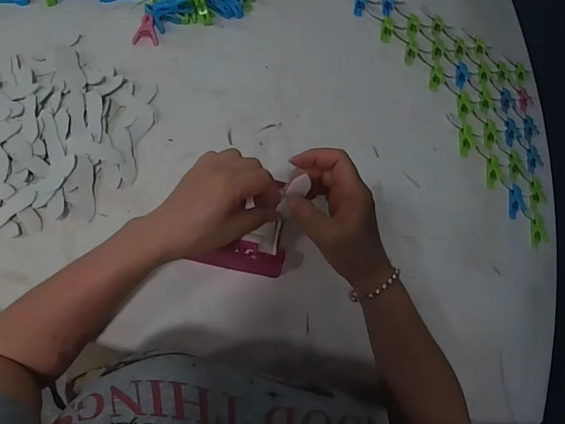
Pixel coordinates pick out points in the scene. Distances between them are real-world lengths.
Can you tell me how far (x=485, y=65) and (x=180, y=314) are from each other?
0.630 m

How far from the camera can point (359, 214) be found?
36.2cm

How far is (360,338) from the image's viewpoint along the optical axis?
468mm

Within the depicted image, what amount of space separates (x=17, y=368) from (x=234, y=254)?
22.7cm

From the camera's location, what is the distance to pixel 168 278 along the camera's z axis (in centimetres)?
41.3

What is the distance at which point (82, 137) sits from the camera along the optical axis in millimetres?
423

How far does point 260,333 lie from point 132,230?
0.172 metres

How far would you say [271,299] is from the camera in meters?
0.445

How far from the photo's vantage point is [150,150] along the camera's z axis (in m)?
0.455

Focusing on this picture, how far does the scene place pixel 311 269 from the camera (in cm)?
47.1

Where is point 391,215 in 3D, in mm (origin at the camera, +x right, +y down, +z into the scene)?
(136, 3, 520)

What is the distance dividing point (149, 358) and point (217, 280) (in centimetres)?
15.5

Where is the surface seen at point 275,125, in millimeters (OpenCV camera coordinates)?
(-6, -104, 512)

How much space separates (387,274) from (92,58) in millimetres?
417

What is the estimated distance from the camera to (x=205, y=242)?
35.9cm

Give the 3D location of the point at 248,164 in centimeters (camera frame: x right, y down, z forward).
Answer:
(-2.9, -4.2, 38.0)

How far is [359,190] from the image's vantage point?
36.4 cm

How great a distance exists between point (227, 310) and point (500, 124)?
0.521 meters
